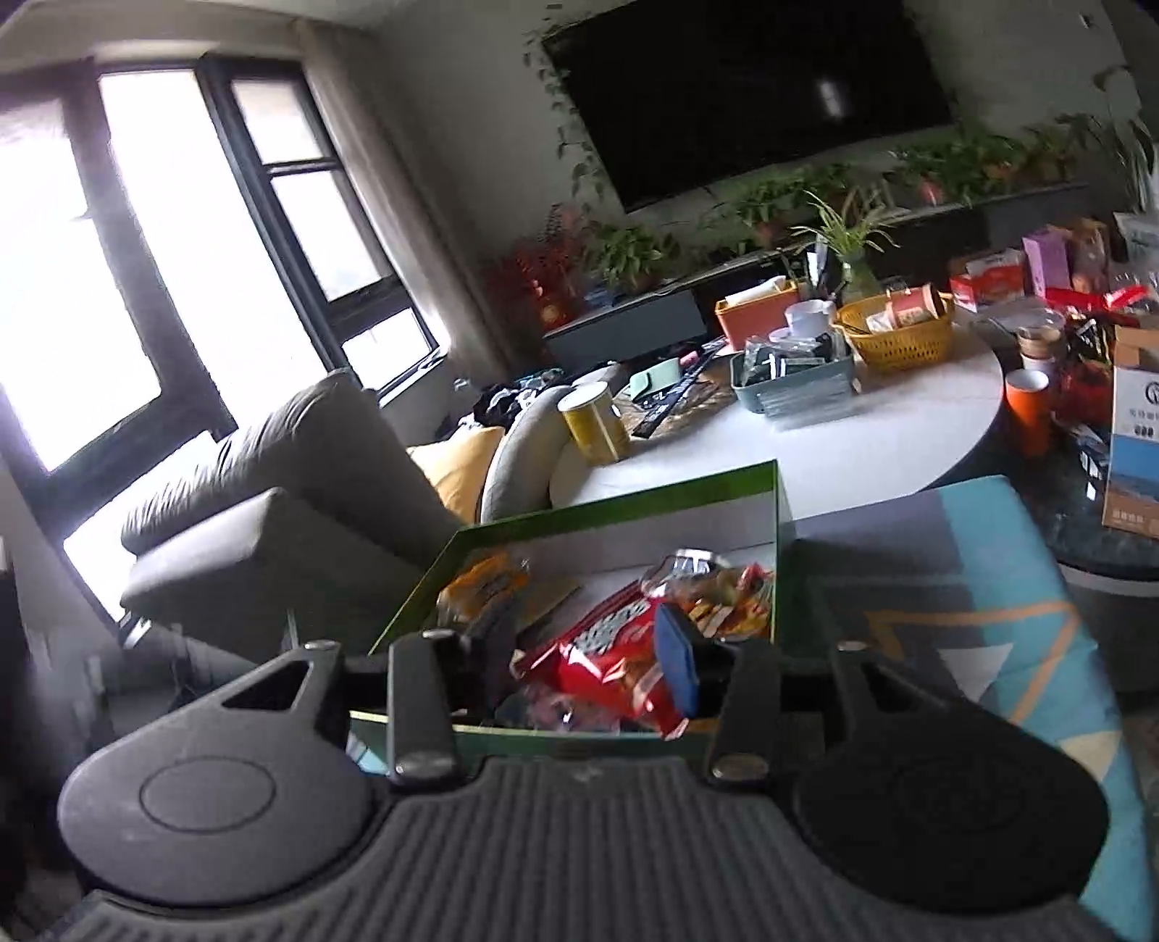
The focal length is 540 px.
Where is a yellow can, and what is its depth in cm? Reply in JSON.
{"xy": [589, 414], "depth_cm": 84.1}
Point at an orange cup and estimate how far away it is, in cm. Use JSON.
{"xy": [1028, 387], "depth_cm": 51.7}
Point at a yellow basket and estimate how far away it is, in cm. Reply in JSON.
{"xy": [919, 345], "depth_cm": 66.5}
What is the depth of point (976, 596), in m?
0.249
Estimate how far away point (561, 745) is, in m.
0.229
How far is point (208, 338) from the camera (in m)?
1.357
